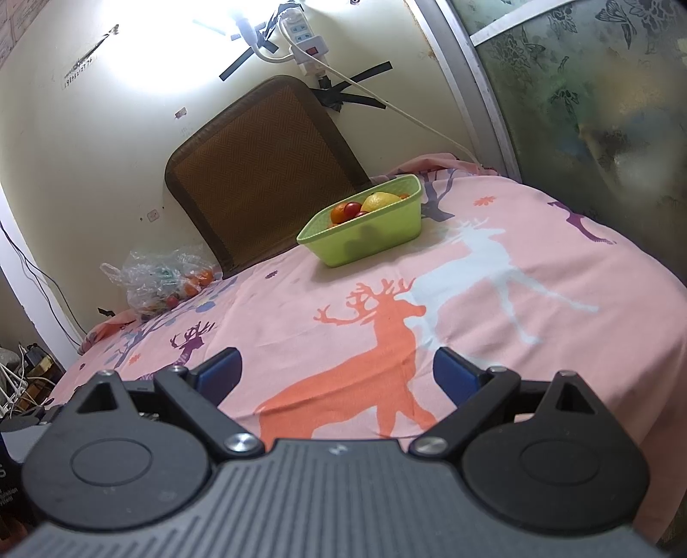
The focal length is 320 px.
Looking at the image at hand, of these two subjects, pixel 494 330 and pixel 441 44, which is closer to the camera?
pixel 494 330

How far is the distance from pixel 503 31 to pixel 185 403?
0.61 metres

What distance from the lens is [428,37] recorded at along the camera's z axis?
53.2 cm

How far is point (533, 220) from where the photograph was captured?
29.1 cm

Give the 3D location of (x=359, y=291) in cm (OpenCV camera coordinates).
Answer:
(2.7, 1.8, 33.9)

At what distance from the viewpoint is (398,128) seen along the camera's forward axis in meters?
0.64

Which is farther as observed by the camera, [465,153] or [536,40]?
[465,153]

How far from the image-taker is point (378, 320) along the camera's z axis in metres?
0.28

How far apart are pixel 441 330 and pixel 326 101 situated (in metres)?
0.56

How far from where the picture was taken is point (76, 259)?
764 millimetres

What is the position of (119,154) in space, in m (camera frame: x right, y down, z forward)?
(-0.552, -0.309, 0.648)

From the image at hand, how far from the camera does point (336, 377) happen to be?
24.6cm

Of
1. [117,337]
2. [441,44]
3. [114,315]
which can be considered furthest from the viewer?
[114,315]

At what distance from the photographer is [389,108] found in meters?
0.62

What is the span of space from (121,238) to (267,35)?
25.20 inches

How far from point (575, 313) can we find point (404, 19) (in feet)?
2.26

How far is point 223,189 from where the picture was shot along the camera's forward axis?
2.216 feet

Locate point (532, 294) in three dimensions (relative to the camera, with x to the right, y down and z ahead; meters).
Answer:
(0.152, 0.016, 0.211)

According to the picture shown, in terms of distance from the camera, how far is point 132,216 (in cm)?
71.5

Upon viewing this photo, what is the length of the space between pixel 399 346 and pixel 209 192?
0.60 metres

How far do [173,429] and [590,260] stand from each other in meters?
0.29

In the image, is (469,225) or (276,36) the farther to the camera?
(276,36)

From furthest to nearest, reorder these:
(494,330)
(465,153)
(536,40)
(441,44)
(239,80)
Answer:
(465,153), (239,80), (441,44), (536,40), (494,330)
